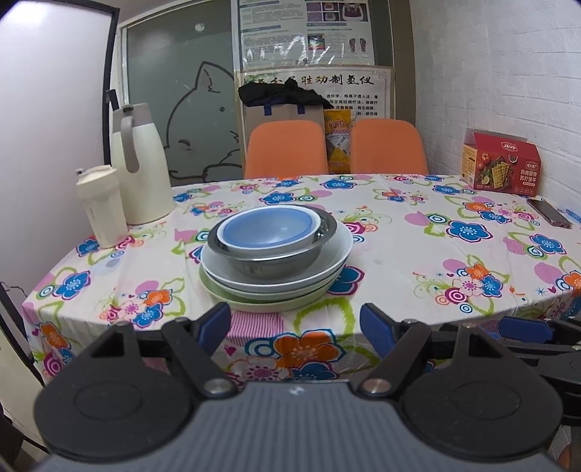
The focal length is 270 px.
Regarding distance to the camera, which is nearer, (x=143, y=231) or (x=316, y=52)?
(x=143, y=231)

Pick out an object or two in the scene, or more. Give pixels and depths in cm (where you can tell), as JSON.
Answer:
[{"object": "blue bowl", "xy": [267, 231], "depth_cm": 32.9}, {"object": "red cracker box", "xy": [501, 163], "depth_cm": 54.9}, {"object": "steel bowl", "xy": [271, 254], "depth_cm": 25.0}, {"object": "small white bottle", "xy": [100, 207], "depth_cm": 37.9}, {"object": "phone", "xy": [550, 212]}, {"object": "worktop", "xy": [418, 236], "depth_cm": 39.4}]

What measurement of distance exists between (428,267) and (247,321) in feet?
0.752

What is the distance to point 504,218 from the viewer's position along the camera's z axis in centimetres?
43.8

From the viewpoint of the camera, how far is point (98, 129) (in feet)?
1.965

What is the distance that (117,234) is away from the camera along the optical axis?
1.374 feet

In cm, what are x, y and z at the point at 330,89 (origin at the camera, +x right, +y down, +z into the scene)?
(17.6, -88.5, 139.5)

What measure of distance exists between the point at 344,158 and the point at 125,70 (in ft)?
5.386

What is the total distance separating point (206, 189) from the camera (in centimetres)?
69.4

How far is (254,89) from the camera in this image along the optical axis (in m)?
1.279

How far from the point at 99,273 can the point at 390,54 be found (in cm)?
170.6

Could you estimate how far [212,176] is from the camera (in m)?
1.700

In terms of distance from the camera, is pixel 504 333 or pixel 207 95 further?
pixel 207 95

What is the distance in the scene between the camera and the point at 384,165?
1121 millimetres

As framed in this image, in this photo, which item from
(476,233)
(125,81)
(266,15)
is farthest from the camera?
(125,81)

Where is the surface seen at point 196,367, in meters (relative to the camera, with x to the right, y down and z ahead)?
(-0.028, 0.034, 0.064)

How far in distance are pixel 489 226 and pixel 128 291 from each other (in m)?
0.592

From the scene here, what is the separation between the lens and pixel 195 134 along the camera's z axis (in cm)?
156.6
